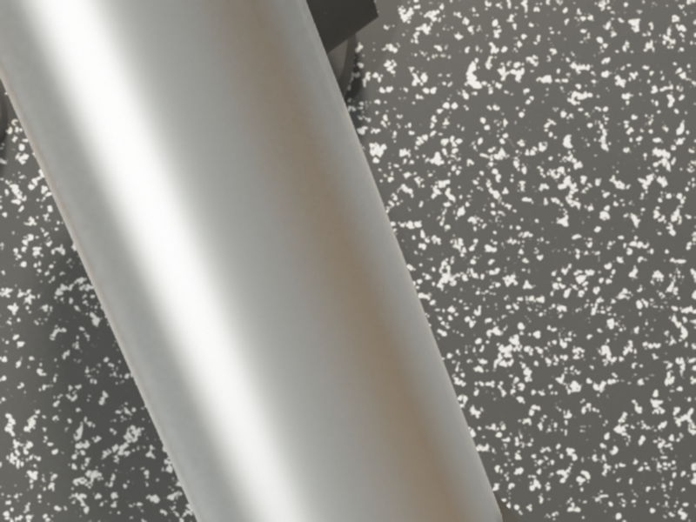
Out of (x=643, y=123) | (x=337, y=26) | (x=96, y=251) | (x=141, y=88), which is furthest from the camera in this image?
(x=643, y=123)

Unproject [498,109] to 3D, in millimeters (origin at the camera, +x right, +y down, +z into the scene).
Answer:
(74, -75, 902)

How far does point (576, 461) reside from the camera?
89.3cm

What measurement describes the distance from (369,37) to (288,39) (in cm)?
43.0

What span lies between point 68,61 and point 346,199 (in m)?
0.083

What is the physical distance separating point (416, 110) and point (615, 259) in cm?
12.3

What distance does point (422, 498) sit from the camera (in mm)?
508

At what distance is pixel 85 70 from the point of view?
0.459 m

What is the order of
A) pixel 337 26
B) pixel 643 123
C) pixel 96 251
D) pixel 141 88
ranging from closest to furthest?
pixel 141 88
pixel 96 251
pixel 337 26
pixel 643 123

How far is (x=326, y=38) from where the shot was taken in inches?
29.93

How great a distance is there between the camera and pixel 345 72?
2.849 feet

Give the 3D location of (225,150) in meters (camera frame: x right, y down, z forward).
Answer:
(-0.031, -0.028, 0.466)

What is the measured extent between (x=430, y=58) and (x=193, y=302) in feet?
1.460

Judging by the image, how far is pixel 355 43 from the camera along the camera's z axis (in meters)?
0.871

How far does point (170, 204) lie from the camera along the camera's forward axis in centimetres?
46.9

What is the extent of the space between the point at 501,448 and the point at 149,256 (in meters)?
0.445

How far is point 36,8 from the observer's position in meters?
0.455

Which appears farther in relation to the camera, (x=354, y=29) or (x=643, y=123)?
(x=643, y=123)

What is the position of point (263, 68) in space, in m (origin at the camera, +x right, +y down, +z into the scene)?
(-0.022, -0.049, 0.468)

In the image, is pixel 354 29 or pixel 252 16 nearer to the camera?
pixel 252 16

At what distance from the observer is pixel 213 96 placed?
1.514 ft

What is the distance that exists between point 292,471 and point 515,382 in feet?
1.355

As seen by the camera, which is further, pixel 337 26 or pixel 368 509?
pixel 337 26
